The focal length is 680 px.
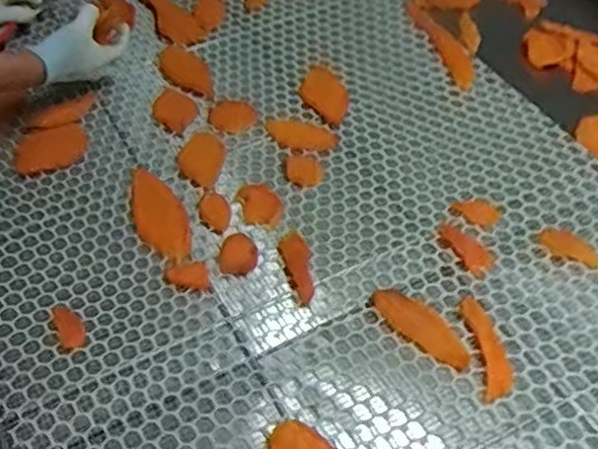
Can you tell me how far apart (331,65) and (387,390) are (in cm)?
52.2

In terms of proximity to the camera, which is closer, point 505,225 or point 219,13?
point 505,225

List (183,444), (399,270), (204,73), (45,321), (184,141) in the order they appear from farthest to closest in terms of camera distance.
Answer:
(204,73), (184,141), (399,270), (45,321), (183,444)

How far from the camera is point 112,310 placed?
0.741 meters

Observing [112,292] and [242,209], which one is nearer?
[112,292]

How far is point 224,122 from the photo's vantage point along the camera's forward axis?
0.954 metres

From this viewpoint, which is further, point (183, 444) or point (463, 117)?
point (463, 117)

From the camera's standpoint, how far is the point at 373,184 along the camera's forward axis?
2.912 feet

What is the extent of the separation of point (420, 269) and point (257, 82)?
1.273 ft

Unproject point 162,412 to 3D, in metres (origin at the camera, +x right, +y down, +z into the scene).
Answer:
(-0.138, 0.190, 0.672)

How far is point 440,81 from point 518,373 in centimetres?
46.2

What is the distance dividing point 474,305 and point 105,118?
543 mm

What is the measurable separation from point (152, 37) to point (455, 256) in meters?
0.589

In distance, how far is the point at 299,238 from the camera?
0.831 m

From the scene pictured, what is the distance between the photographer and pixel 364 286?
2.585 ft

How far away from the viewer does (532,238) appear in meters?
0.840

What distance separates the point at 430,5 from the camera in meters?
1.128

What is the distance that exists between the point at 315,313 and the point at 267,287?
6.2cm

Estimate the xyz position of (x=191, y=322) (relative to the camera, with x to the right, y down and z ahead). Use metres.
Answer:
(-0.118, 0.107, 0.739)

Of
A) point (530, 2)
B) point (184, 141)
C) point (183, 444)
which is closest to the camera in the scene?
point (183, 444)

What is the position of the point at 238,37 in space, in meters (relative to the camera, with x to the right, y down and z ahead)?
(-0.096, -0.289, 1.071)

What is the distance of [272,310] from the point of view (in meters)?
0.763

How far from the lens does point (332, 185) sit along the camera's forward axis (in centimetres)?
88.3
